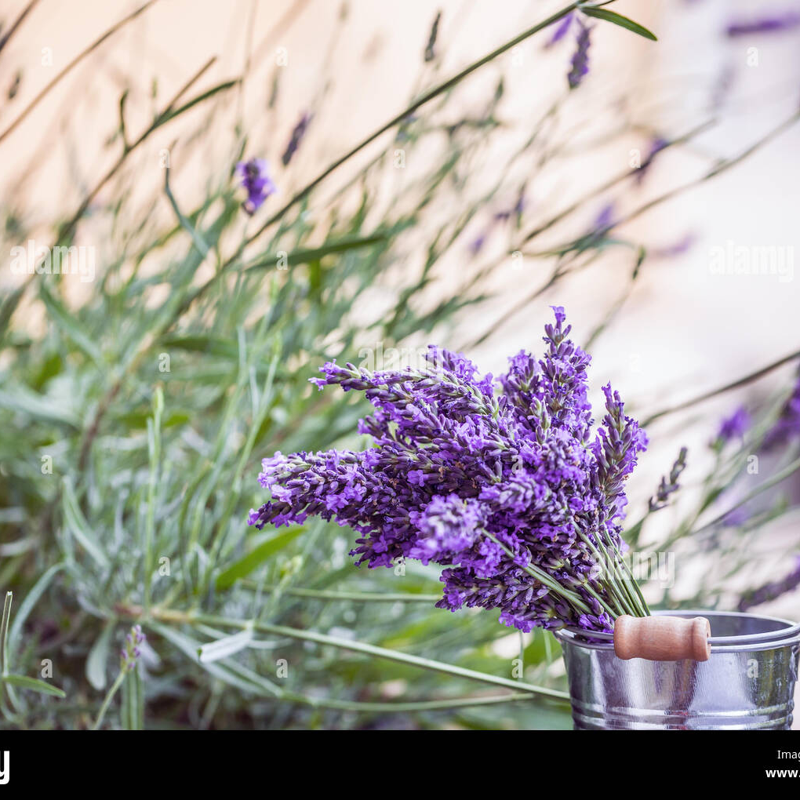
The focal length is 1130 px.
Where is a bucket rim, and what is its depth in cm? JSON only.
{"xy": [715, 642], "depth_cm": 37.0}
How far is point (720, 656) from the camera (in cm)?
37.0
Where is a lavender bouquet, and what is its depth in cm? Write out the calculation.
Pixel: (482, 484)
Opposite edges: (265, 460), (620, 518)
Apparent size = sqrt((620 - 265)^2 + (518 - 460)^2) = 360 px
Actual size: about 12.0 cm
Depth = focal length * actual size / apparent size = 1130 * 12.0 / 360 = 37.7 cm
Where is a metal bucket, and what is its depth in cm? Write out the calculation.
Pixel: (689, 683)
Opposite edges: (571, 689), (795, 667)
Apparent size = sqrt((795 - 571)^2 + (689 - 667)^2) = 225 px
Actual size: about 7.5 cm
Depth = focal length * actual size / apparent size = 1130 * 7.5 / 225 = 37.7 cm
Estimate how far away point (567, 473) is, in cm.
36.1
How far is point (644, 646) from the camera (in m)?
0.365
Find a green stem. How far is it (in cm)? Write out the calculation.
Pixel: (349, 645)
Opposite edges: (125, 609), (566, 694)
Apparent size = sqrt((566 - 125)^2 + (694 - 609)^2) = 449 px
Actual size: about 16.9 cm
Depth = focal length * actual size / apparent size = 1130 * 16.9 / 449 = 42.5 cm
